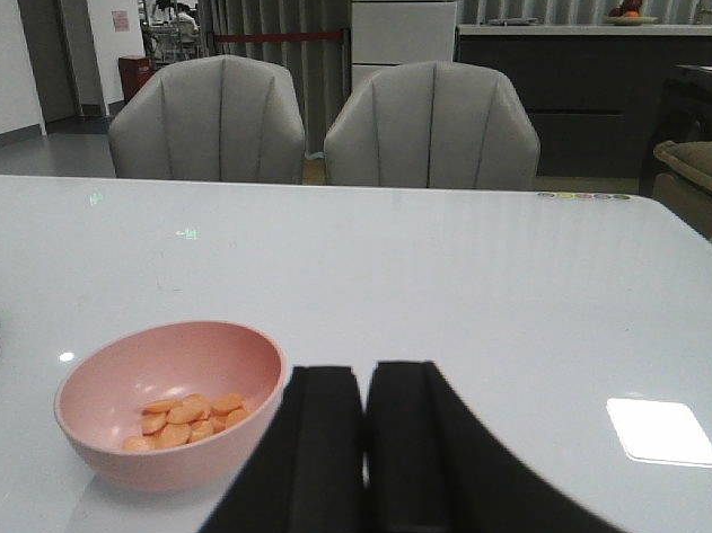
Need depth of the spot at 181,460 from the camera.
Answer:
29.4 centimetres
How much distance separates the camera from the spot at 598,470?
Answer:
35.7 centimetres
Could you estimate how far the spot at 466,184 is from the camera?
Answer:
125.0 centimetres
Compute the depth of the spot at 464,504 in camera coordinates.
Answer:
7.3 centimetres
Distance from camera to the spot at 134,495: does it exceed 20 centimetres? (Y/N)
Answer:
Y
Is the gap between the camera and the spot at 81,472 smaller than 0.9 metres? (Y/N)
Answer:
Y
